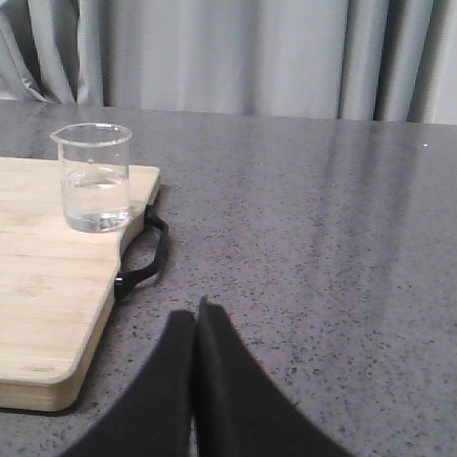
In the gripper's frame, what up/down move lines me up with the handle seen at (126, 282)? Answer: 7.1 cm down
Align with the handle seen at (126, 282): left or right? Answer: left
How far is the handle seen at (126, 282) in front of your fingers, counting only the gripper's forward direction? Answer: ~15.7 cm
